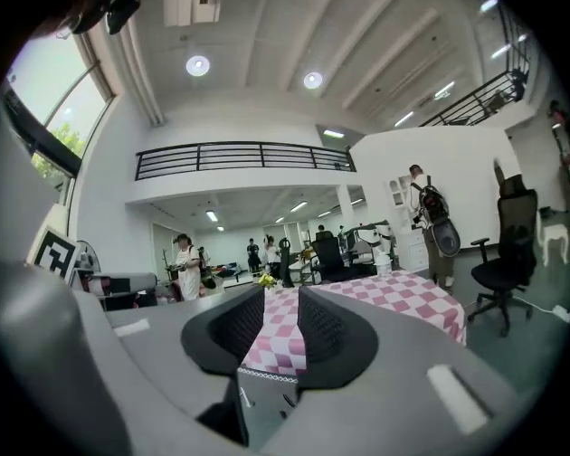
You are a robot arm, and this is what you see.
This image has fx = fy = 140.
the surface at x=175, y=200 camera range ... 299.7 centimeters
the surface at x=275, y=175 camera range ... 298.7 centimeters
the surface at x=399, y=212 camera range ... 243.4 centimeters
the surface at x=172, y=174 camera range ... 224.7 centimeters
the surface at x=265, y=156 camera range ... 321.0 centimeters
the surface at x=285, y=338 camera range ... 44.2 centimeters
